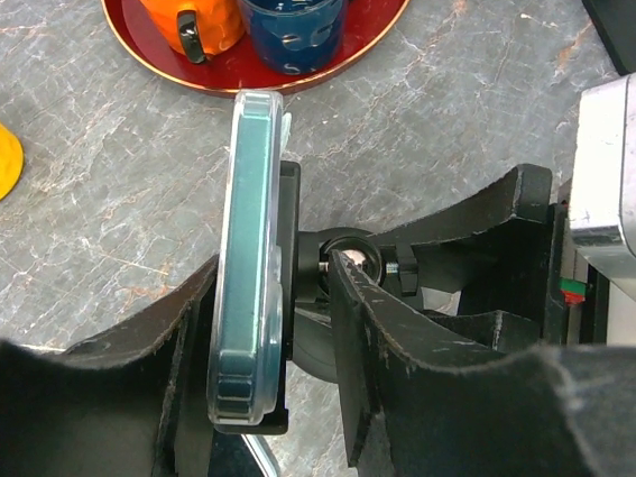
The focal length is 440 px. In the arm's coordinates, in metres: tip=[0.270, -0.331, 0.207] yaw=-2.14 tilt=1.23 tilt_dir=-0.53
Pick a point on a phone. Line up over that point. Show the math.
Phone: at (249, 264)
Where the gripper would land: (278, 264)
Offset right in the image ≈ 0.001 m
Offset up in the image ≈ -0.012 m
Image right, in the arm's axes = (cos(yaw), sin(yaw)) = (cos(-2.14), sin(-2.14)) = (-0.539, -0.842)
Image up, in the arm's axes = (-sin(yaw), cos(yaw)) = (0.842, -0.539)
Move = offset right · image right + offset up · image up = 0.001 · (-0.539, -0.842) + (-0.012) · (0.842, -0.539) = (-0.011, 0.006) m
Target = tip + move = (0.270, -0.331) + (-0.011, 0.006) = (0.259, -0.325) m
Distance to move = √((-0.011)² + 0.006²) = 0.013 m
Already lined up (within 0.02 m)? 0.013 < 0.02, so yes
